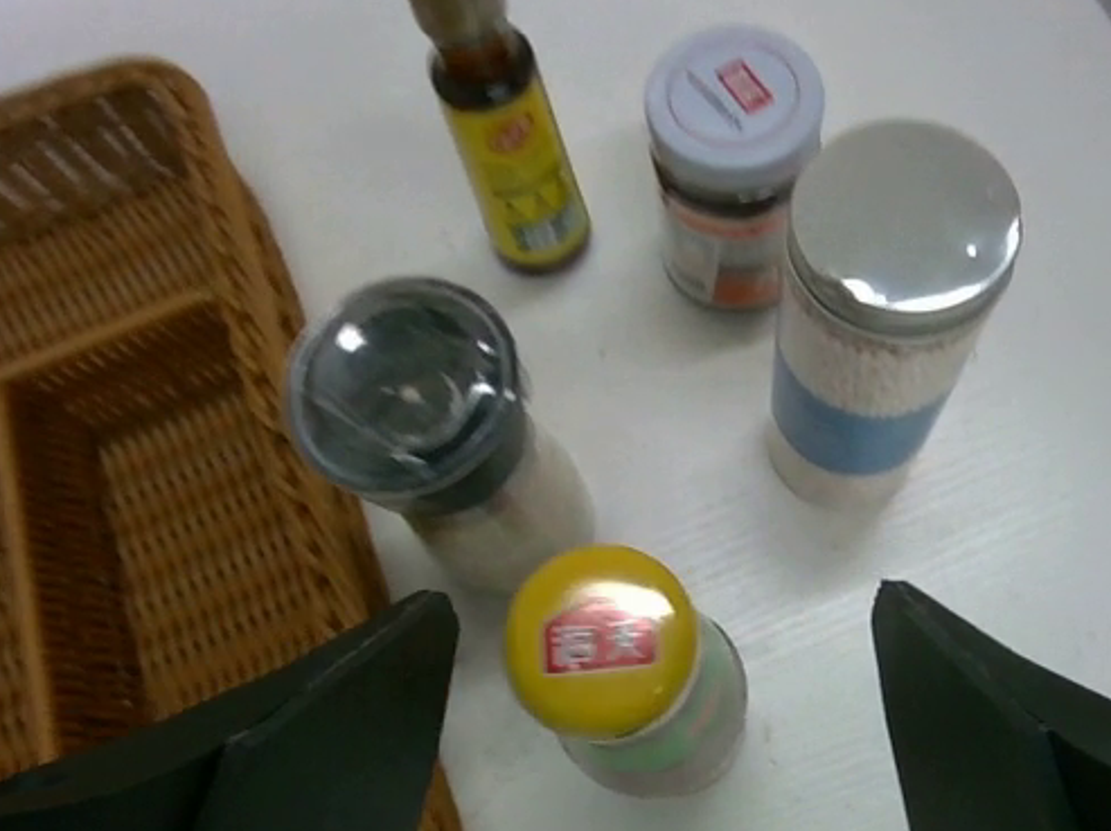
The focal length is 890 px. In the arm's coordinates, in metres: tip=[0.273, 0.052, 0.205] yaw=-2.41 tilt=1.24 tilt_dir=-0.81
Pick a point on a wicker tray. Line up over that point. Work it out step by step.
Wicker tray: at (102, 395)
Going straight down, the gripper lands at: (665, 614)
Error right in the picture ≈ -0.241 m
Error up in the picture ≈ 0.127 m
Picture right, in the arm's axes = (cos(yaw), sin(yaw)) = (cos(-2.41), sin(-2.41)) = (-0.744, -0.668)
Picture up, in the arm's axes = (-sin(yaw), cos(yaw)) = (0.668, -0.744)
Move = error right * picture right + error up * picture up = -0.241 * (-0.744, -0.668) + 0.127 * (0.668, -0.744) = (0.264, 0.066) m
New position = tip + move = (0.273, 0.052) + (0.264, 0.066) = (0.537, 0.118) m
Length of the move = sqrt(0.264^2 + 0.066^2) = 0.272 m
Lined up before the move (within 0.02 m)? 0.272 >= 0.02, so no
